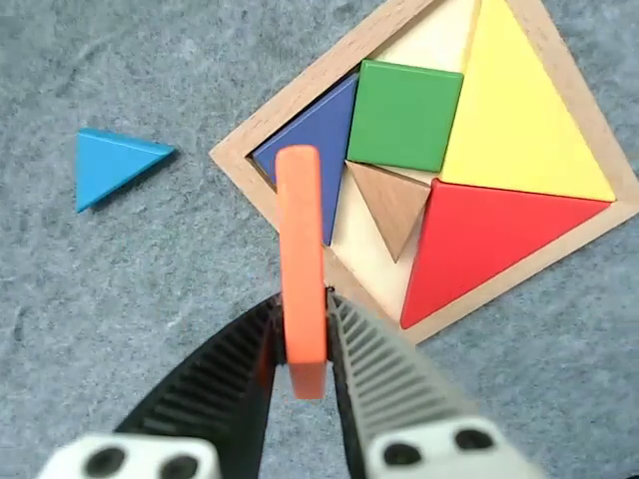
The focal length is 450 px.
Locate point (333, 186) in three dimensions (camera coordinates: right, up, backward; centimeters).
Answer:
(0.6, 2.1, -17.3)

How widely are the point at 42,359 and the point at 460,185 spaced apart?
0.693 ft

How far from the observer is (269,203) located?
17.7 cm

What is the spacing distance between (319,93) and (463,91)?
0.166ft

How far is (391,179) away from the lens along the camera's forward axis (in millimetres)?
170

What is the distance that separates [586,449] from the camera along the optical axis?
241 millimetres

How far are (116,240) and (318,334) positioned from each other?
0.400 feet

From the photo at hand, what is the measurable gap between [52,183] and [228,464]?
15.5 centimetres

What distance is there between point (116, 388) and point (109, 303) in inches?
2.00

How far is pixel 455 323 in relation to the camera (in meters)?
0.209

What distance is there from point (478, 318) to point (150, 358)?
15.7cm

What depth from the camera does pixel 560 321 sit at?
20.7 centimetres

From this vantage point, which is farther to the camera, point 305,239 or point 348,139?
point 348,139

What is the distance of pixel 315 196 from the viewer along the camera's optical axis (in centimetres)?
10.7

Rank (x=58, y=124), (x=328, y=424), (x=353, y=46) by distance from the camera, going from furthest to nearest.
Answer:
(x=328, y=424) → (x=58, y=124) → (x=353, y=46)

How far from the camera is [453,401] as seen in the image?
8.4 centimetres

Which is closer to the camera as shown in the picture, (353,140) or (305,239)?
(305,239)

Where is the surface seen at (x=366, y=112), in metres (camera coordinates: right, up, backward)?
(0.017, 0.046, -0.161)

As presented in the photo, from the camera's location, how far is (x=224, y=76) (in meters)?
0.167

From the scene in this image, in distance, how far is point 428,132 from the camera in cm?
16.3

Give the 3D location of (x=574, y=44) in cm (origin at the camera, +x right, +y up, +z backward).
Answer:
(9.1, 7.0, -16.1)

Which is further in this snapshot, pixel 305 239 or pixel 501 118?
pixel 501 118

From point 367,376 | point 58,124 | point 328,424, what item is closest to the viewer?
point 367,376
